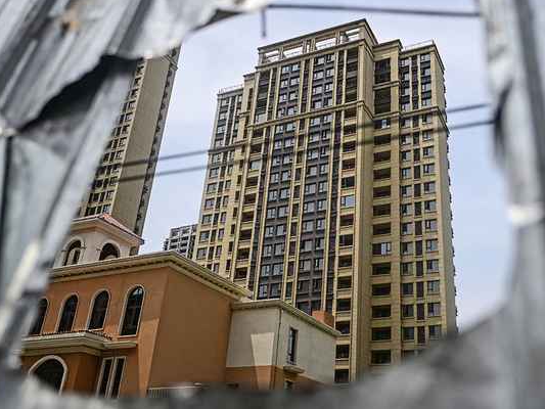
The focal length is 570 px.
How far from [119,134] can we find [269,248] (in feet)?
48.4

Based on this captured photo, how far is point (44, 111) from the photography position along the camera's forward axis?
247 cm

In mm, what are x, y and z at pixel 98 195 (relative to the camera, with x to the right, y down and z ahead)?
(-13917, -682, 47422)

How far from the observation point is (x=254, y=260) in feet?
149

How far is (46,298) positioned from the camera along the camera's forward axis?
19038mm

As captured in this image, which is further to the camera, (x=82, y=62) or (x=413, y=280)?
(x=413, y=280)

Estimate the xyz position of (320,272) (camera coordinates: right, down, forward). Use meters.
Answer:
(3.59, 5.01, 41.86)

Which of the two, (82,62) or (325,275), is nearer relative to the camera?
(82,62)

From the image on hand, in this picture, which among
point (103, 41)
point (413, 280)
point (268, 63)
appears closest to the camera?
point (103, 41)

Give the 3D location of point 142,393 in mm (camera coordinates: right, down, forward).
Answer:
(-3414, 5008, 15403)

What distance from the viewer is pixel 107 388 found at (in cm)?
1597

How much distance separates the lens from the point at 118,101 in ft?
8.21

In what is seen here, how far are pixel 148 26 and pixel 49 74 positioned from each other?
18.3 inches

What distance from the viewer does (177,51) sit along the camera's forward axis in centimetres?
798

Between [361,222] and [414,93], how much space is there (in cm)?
1275

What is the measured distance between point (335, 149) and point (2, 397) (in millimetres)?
43796

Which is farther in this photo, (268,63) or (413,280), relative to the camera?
(268,63)

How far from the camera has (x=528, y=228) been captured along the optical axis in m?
1.40

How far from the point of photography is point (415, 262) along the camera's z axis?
41.2 m

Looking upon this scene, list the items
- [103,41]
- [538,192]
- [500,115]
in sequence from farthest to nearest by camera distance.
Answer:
[103,41], [500,115], [538,192]

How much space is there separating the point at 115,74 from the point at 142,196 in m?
48.8

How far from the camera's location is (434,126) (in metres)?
44.7

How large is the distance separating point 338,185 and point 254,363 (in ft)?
91.8
